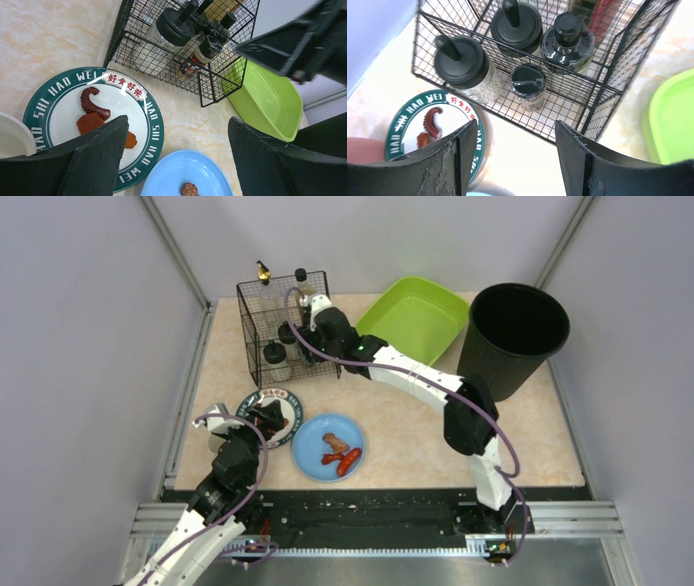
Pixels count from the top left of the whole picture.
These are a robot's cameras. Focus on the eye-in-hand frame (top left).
State the lateral offset of the blue plate at pixel (180, 173) with respect to the gripper tips. Answer in millimetres. -> right: 7mm
Fingertips to the green-rimmed plate at pixel (154, 122): how far? Answer in millimetres. -> approximately 183mm
How far in the gripper's pointing direction does the blue plate at pixel (180, 173) lie beyond the fingertips? Answer in millimetres. -> approximately 19mm
